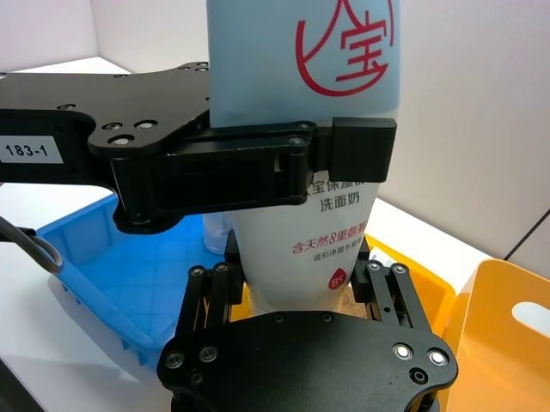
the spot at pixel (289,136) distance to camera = 9.2 cm.
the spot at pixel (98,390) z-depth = 28.9 cm.
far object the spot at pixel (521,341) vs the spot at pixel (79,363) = The spot at pixel (521,341).
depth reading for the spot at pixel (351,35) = 7.7 cm.
